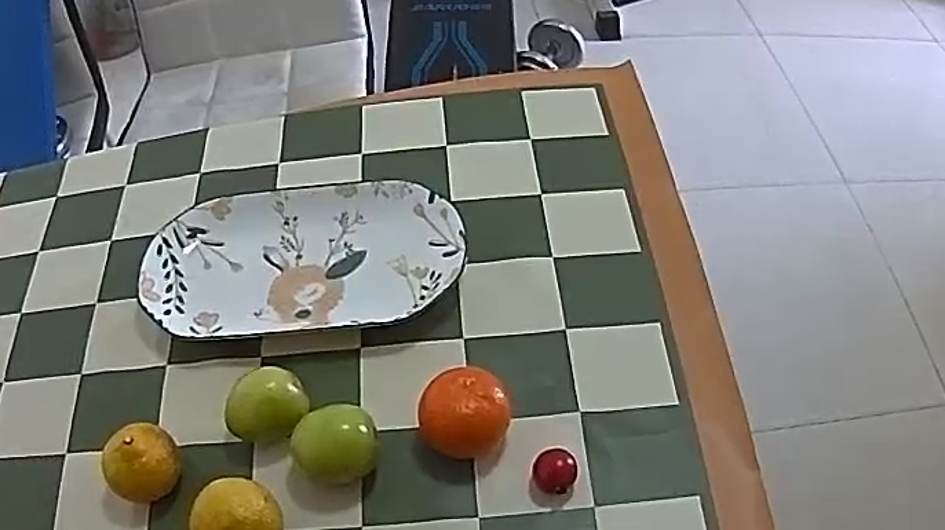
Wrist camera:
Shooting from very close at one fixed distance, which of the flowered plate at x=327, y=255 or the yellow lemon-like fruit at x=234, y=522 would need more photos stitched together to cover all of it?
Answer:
The flowered plate.
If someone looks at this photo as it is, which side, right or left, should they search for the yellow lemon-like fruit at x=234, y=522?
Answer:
Left.
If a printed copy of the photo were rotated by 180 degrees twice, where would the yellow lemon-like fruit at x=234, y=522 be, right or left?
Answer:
Left.
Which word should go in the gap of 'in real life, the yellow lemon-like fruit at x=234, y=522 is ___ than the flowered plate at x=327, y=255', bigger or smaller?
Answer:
Smaller.
